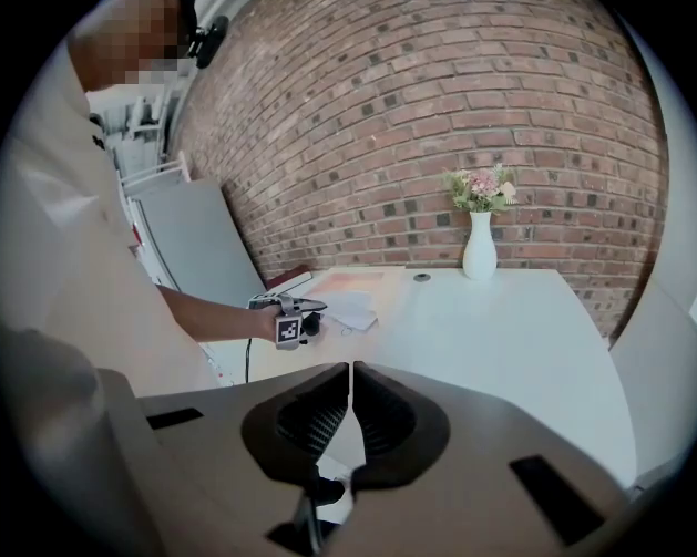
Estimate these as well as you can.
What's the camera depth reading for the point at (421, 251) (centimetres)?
64.4

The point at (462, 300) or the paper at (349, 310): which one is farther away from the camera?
paper at (349, 310)

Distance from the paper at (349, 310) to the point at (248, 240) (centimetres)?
112.1

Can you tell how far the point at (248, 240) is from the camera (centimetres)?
121.2

